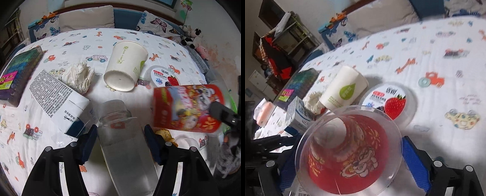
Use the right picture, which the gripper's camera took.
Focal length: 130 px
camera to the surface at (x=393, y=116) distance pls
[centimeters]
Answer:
17.1 cm.
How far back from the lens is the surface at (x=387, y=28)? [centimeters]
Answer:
91.5 cm.
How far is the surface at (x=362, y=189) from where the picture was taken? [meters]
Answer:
0.099 m.
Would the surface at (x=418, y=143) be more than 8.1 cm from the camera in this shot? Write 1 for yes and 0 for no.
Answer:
1
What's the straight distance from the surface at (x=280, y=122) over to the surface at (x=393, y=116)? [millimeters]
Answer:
487 mm.
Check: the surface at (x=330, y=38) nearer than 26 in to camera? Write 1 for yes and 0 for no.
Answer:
0
